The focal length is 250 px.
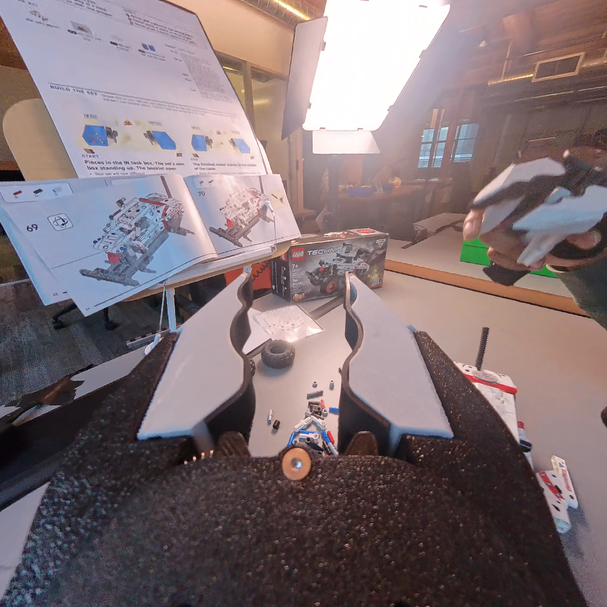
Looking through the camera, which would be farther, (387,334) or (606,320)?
(606,320)

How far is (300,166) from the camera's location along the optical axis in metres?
4.821

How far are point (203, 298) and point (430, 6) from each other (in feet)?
6.650

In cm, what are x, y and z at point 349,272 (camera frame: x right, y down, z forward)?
(11.3, -7.8, 62.9)

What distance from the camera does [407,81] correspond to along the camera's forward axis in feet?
1.785

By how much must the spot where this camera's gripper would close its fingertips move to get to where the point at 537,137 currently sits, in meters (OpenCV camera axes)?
(3.720, -2.630, 3.894)

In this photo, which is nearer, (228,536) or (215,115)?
(228,536)

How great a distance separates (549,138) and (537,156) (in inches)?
227.53

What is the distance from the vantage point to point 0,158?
2294mm

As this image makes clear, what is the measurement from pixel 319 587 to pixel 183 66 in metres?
0.594

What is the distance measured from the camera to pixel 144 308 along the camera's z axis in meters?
2.088

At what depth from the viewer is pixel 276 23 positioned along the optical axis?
3.469 metres

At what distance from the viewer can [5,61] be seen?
98.95 inches

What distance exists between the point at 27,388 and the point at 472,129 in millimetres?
5717

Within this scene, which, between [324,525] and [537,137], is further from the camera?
[537,137]

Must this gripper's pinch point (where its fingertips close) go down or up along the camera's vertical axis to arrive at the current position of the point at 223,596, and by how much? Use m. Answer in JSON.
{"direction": "down", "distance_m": 0.057}

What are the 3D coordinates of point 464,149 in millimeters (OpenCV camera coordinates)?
(2352, -2246, 3712)

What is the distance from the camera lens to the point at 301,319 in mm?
541

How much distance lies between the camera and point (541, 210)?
0.573 feet

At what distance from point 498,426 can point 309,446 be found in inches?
10.57

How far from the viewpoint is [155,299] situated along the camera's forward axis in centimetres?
214.3

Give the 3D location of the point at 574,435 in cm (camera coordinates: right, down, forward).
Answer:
(32.2, 15.7, 30.2)

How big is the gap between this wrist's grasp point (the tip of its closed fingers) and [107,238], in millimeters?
279

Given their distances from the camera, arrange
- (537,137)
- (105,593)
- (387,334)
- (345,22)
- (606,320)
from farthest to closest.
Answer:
(537,137), (345,22), (606,320), (387,334), (105,593)

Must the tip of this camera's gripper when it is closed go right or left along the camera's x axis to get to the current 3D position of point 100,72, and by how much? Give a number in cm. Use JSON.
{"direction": "left", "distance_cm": 26.0}

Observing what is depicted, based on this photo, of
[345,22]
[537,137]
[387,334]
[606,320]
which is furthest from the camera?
[537,137]

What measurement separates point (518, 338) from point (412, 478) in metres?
0.574
